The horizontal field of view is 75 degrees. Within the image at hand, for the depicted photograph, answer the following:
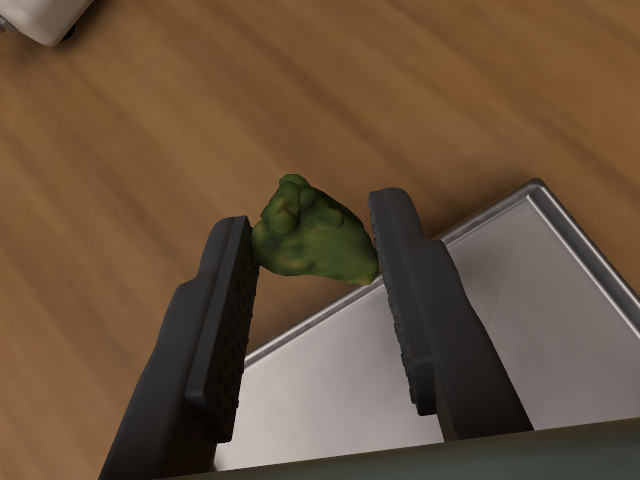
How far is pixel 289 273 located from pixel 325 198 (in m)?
0.02

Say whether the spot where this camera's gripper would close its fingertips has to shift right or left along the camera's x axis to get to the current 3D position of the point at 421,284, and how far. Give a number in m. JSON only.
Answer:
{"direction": "right", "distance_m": 0.022}

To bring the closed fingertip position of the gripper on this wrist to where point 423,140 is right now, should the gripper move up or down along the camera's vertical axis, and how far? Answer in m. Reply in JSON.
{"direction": "up", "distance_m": 0.040}

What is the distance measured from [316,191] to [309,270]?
0.073ft

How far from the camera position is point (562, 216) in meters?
0.18

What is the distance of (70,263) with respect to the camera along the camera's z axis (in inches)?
8.90

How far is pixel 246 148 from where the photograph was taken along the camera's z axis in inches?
9.00

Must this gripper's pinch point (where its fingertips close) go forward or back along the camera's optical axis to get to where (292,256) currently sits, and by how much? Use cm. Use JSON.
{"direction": "back", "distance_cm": 2.3}

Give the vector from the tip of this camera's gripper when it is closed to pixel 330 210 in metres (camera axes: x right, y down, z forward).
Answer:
(0.005, 0.004, -0.025)

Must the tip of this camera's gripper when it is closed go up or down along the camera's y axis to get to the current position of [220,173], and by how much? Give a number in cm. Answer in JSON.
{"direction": "up", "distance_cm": 2.4}

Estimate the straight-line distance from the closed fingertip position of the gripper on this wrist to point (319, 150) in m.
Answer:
0.10

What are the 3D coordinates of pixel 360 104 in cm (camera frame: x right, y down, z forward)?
(2.2, -7.4, 22.6)

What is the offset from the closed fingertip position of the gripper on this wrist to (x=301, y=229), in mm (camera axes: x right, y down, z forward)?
(-2, 9, -24)

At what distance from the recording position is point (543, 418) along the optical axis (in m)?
0.17

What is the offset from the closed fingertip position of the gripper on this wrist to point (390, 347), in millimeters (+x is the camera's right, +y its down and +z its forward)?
(35, 61, 56)

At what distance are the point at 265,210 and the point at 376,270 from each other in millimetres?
37

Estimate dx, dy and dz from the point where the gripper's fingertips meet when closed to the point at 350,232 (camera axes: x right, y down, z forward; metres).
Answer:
(0.011, 0.010, -0.024)

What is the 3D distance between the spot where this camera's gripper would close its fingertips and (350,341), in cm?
8.5

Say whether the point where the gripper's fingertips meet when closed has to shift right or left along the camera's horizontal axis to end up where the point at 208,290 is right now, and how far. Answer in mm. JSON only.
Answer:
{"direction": "left", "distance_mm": 22}

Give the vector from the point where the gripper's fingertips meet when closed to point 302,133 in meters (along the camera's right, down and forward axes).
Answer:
(-0.007, -0.046, 0.092)
